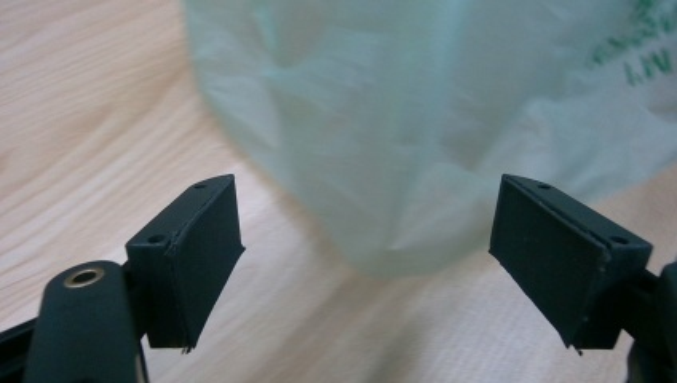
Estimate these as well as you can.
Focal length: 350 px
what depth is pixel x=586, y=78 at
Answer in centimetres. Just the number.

20.0

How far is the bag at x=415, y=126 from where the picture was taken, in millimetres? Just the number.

178

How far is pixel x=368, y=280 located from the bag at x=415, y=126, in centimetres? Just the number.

8.4

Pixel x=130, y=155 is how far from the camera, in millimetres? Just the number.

170

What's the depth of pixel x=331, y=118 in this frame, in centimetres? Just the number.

18.5

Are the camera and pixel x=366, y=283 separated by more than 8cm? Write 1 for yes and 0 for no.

1

